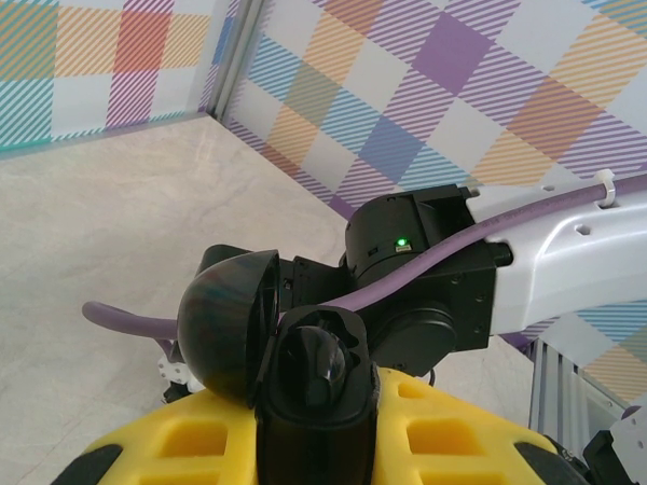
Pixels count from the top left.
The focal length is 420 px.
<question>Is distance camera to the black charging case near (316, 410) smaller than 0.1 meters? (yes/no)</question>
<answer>Yes</answer>
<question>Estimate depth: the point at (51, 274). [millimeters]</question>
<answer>Approximately 412 millimeters</answer>
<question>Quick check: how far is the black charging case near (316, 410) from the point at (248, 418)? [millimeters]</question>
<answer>Approximately 11 millimeters</answer>
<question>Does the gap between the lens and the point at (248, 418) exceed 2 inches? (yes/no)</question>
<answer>Yes</answer>
